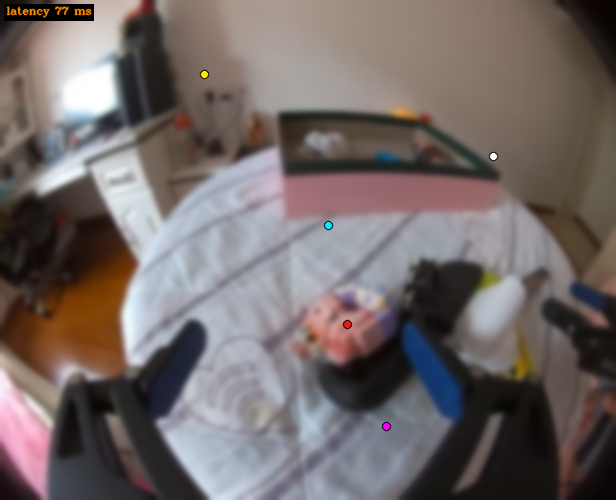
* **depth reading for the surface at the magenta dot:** 97mm
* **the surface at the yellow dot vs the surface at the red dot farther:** the surface at the yellow dot
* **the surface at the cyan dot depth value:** 221mm
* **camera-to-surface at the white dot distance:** 1271mm
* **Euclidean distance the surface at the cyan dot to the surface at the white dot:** 1940mm
